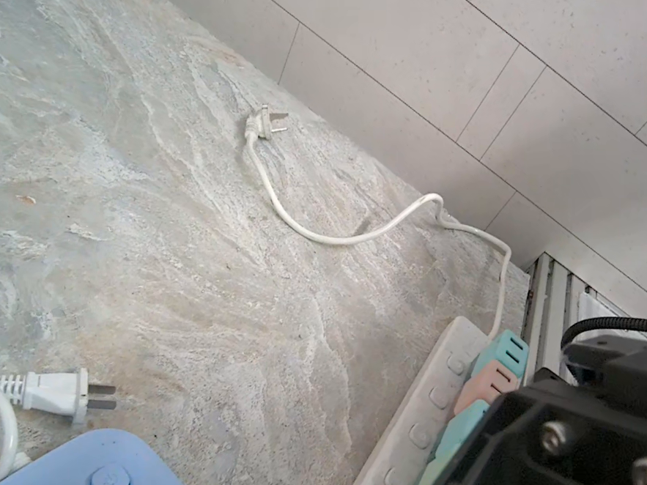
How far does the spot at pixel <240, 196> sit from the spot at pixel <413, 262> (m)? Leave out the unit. 0.185
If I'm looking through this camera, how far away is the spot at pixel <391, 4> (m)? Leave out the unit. 0.616
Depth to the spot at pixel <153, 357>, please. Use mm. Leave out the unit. 326
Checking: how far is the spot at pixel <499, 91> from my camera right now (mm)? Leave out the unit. 603
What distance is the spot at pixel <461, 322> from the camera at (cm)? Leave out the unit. 43.4
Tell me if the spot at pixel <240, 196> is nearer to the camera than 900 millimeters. Yes.
